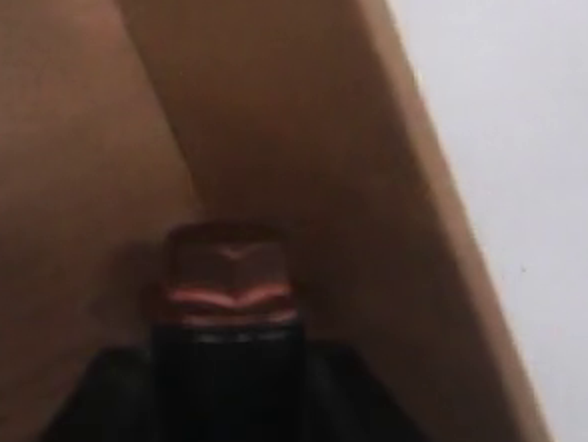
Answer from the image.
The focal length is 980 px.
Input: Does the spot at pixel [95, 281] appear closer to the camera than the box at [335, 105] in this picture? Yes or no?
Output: no
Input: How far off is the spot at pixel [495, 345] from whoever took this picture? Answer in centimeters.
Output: Approximately 11.9cm.
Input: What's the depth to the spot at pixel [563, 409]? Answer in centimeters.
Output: The camera is 20.2cm from the spot at pixel [563, 409].
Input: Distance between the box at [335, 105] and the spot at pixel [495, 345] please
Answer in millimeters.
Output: approx 34mm
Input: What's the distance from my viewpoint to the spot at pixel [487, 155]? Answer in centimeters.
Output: Depth: 19.4cm.
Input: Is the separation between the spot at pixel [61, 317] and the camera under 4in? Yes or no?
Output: no
